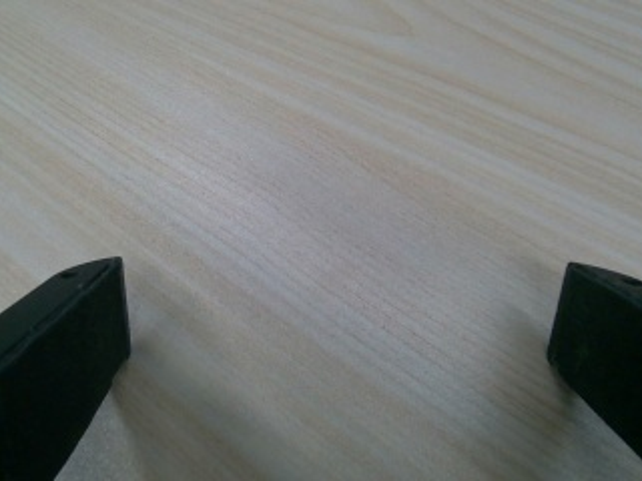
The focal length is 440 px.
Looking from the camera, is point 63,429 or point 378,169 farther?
point 378,169

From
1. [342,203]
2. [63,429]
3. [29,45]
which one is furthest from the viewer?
[29,45]

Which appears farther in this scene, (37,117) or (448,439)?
(37,117)

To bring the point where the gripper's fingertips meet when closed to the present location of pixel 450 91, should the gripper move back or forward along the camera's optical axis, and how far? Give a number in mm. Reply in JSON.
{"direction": "forward", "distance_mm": 23}

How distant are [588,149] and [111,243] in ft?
0.437

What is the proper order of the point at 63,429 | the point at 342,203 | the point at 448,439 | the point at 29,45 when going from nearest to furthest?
the point at 63,429, the point at 448,439, the point at 342,203, the point at 29,45

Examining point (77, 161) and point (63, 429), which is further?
point (77, 161)

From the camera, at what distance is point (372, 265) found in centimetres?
10.8

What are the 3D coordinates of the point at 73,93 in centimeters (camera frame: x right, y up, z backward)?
(-7.5, 4.5, -12.8)

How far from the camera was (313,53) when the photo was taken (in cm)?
14.0

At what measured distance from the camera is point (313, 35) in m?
0.144

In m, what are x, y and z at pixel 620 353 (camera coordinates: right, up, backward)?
(0.047, -0.018, -0.071)

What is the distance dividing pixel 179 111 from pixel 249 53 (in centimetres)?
3.1

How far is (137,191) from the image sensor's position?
113 mm

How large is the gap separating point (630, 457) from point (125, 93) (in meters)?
0.156

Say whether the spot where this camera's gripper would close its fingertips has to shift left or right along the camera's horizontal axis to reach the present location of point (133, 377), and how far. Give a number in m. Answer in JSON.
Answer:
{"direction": "left", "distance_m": 0.043}

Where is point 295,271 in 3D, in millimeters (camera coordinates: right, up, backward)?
(-6, -8, -106)

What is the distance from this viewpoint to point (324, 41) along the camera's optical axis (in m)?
0.143

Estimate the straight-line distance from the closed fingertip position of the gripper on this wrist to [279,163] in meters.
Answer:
0.032

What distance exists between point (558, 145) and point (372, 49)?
0.064m

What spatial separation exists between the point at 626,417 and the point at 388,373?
1.65 inches

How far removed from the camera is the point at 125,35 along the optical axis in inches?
5.52

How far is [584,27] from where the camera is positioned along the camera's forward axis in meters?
0.152

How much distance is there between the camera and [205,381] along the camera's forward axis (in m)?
0.093

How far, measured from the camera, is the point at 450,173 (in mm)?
122

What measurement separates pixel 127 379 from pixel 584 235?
0.382 ft

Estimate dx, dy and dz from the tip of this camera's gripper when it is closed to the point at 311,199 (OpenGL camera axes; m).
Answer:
(-0.004, 0.017, -0.003)
